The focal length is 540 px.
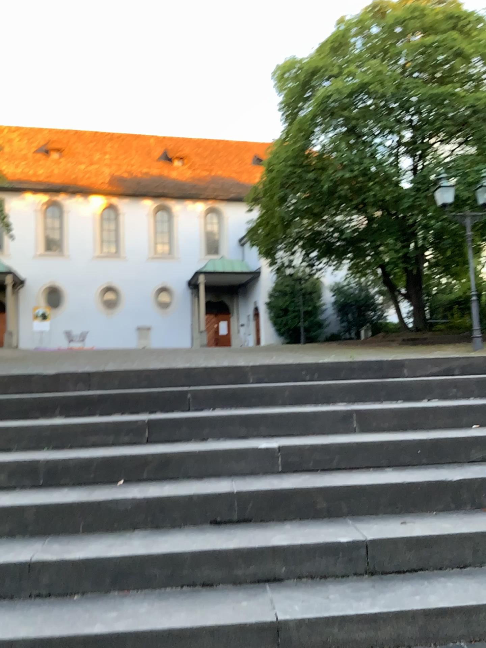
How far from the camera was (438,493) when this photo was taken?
2650 mm

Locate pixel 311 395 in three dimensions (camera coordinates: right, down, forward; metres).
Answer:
(0.46, 0.52, 3.62)

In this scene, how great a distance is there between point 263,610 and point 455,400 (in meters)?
2.03

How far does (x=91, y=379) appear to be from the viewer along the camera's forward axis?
12.5 feet

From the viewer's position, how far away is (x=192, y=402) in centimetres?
357

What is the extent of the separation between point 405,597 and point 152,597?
3.16 feet

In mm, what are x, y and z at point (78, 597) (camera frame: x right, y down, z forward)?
(-642, 1102, 2131)

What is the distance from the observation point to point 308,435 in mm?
3166

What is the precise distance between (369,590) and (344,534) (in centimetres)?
27

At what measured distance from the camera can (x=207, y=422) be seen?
10.9 feet

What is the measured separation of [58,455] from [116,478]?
397 mm

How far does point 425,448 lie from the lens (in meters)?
3.00

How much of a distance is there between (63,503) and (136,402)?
101 centimetres

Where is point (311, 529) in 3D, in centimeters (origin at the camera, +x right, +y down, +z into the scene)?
(31, 94, 240)

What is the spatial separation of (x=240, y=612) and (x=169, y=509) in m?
0.72

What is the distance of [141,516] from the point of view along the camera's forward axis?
2521 millimetres

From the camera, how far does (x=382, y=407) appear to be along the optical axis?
11.1ft

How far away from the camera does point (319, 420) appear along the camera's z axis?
3.32 metres
